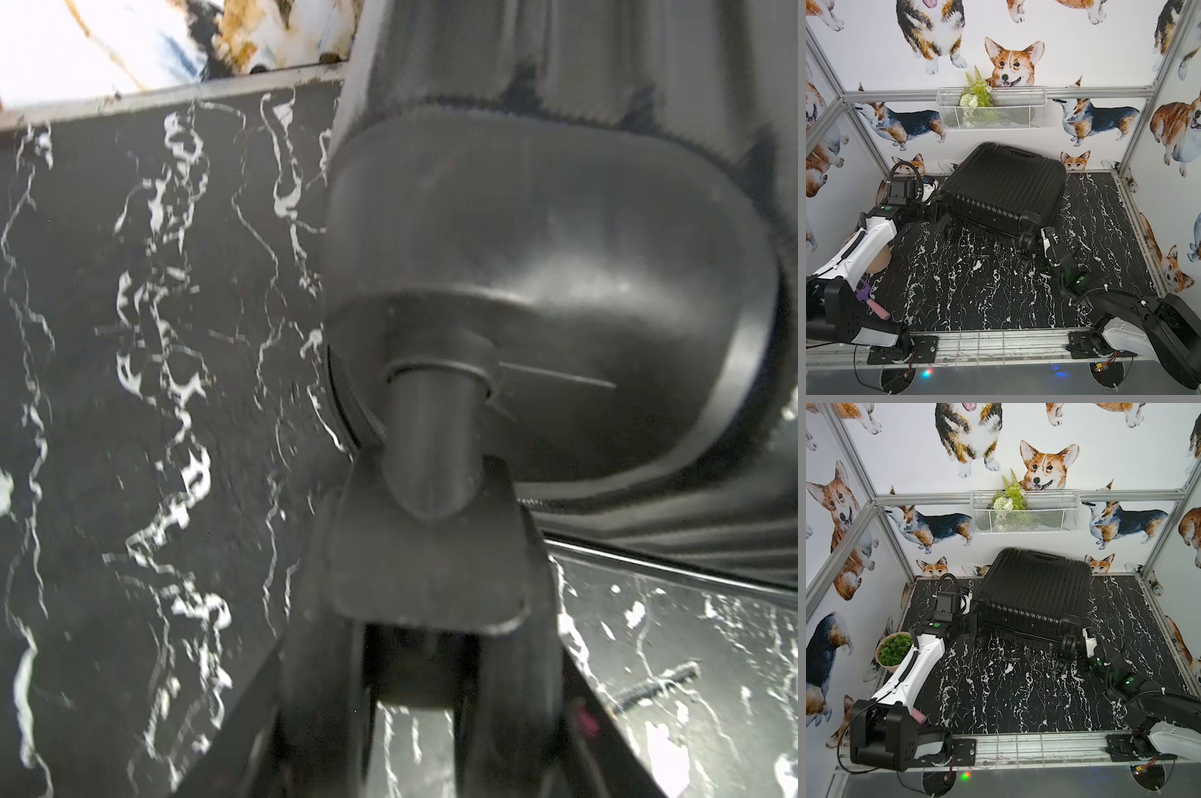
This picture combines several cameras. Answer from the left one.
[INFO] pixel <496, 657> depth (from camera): 6 centimetres
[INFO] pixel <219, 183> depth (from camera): 32 centimetres
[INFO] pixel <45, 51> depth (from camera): 33 centimetres
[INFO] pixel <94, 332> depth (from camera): 29 centimetres
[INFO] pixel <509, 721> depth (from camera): 6 centimetres
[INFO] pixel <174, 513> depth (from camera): 27 centimetres
